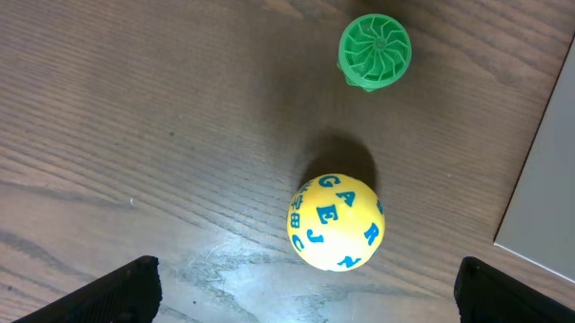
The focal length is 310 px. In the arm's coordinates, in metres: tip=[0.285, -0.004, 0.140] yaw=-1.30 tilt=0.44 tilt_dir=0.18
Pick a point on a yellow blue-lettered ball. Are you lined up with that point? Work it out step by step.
Yellow blue-lettered ball: pixel (336, 211)
Spot straight below the gripper: (295, 214)
Gap right in the picture ≈ 0.024 m
Gap up in the picture ≈ 0.004 m
Picture right, in the arm's axes = (cos(yaw), sin(yaw)) = (cos(-1.30), sin(-1.30)) = (0.267, -0.964)
Picture up, in the arm's axes = (-sin(yaw), cos(yaw)) = (0.964, 0.267)
Move = gap right × picture right + gap up × picture up = 0.024 × (0.267, -0.964) + 0.004 × (0.964, 0.267) = (0.010, -0.022) m
New position = tip + move = (0.285, -0.004) + (0.010, -0.022) = (0.295, -0.026) m
Length of the move = √(0.010² + (-0.022)²) = 0.024 m
Lined up (within 0.02 m)? 0.024 ≥ 0.02, so no
